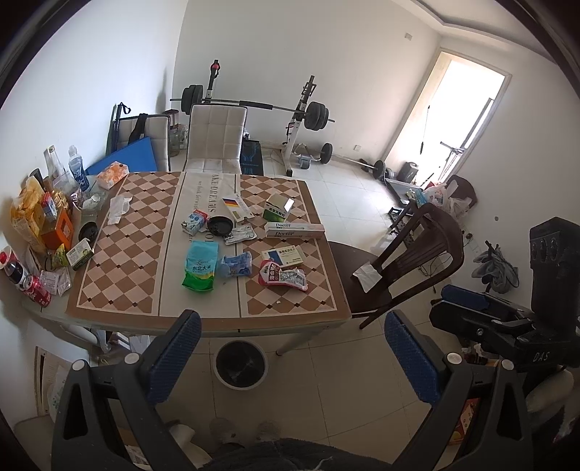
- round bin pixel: 240,364
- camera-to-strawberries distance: Can't see any strawberries.
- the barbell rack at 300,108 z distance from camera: 1.996 metres.
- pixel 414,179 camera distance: 3.193 metres.
